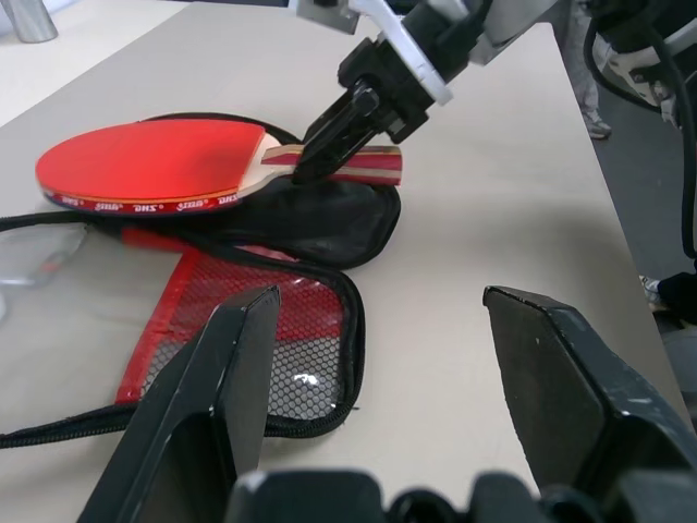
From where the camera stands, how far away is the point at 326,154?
276 mm

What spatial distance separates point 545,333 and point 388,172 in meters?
0.249

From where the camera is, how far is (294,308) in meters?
0.257

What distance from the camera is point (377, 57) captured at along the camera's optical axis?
23.5 cm

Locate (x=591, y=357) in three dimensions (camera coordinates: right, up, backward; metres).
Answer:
(0.038, -0.015, -0.066)

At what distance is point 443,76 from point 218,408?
0.233 meters

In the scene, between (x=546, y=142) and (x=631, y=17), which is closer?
(x=631, y=17)

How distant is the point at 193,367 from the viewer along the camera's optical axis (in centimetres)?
6.6

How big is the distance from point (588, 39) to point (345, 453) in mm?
297

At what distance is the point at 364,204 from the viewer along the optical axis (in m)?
0.321

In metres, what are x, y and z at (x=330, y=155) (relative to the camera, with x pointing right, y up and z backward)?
(-0.011, 0.070, -0.276)

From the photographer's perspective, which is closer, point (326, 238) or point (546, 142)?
point (326, 238)

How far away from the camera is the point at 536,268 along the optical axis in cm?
30.5

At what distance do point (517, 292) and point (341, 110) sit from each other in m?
0.198

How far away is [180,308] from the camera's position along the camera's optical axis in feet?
0.847

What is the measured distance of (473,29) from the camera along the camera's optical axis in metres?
0.231

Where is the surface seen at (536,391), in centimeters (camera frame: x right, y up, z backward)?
(3.4, -2.3, -7.7)

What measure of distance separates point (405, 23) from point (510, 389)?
21.3 cm

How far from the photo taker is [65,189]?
27.8 cm

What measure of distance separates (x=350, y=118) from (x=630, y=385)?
222 mm

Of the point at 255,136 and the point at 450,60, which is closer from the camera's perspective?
the point at 450,60
